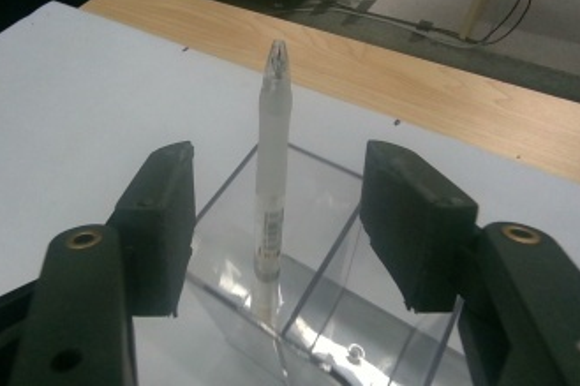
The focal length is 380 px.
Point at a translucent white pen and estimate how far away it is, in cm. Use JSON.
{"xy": [275, 80], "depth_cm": 12.5}
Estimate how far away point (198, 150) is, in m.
0.280
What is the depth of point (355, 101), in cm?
32.4
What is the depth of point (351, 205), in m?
0.241
